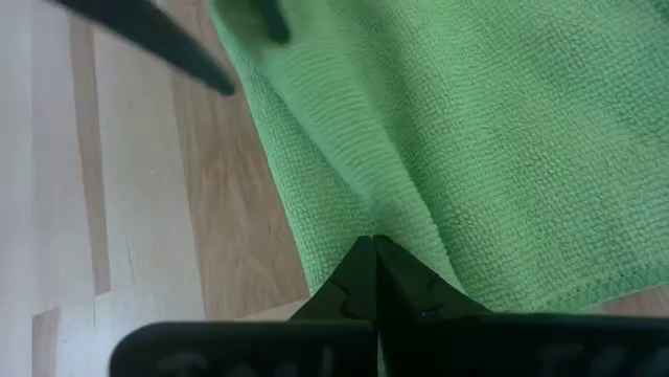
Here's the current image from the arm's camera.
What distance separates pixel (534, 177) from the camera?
around 4.4 inches
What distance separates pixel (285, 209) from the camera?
around 4.9 inches
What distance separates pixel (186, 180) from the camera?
around 6.1 inches
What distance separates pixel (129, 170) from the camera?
around 6.5 inches
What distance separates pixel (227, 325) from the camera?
around 1.4 inches
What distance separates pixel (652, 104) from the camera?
around 4.3 inches
